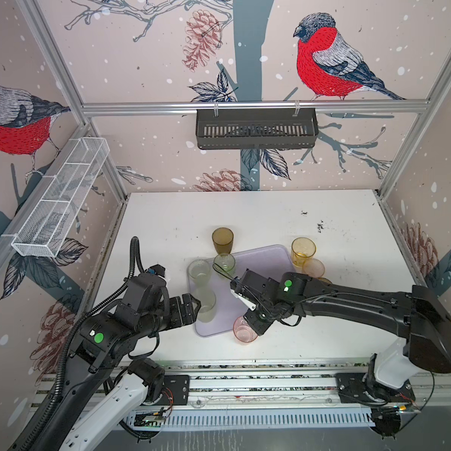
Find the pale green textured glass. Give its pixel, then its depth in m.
(200, 270), 0.930 m
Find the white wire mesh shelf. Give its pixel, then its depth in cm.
(49, 221), 73.6 cm
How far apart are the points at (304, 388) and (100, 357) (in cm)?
57.5
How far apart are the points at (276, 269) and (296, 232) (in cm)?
18.6
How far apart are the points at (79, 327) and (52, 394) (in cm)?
9.7
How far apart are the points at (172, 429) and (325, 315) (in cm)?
51.9
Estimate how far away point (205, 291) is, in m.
0.820
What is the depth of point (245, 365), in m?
0.809
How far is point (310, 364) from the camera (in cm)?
80.9
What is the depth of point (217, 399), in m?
0.732
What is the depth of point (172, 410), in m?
0.715
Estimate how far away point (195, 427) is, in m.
0.698
